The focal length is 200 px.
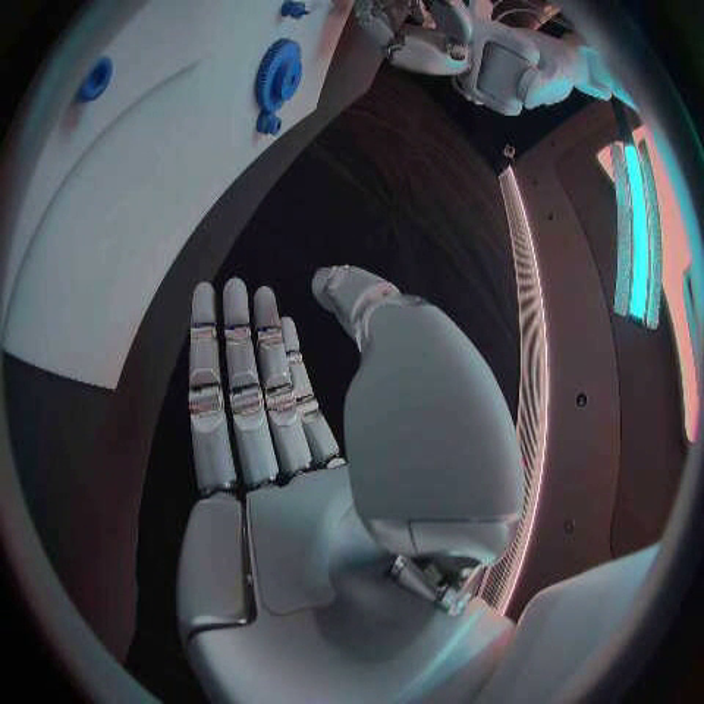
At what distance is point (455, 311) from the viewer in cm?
92.8
